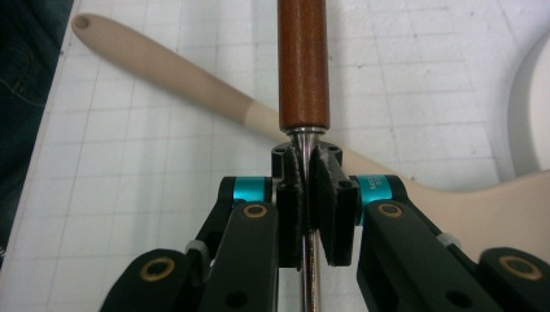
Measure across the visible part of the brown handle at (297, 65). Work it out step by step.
Real size: about 1.7 cm
Endpoints: (280, 65), (328, 65)
Size in the image = 328 - 280 = 48 px
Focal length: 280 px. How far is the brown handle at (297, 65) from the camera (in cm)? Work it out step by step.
Depth = focal length * real size / size in the image = 280 * 1.7 / 48 = 9.9 cm
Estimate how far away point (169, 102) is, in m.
0.16
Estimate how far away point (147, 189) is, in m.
0.14
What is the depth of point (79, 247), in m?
0.13
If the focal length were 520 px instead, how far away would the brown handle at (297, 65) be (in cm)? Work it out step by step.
Depth = focal length * real size / size in the image = 520 * 1.7 / 48 = 18.4 cm
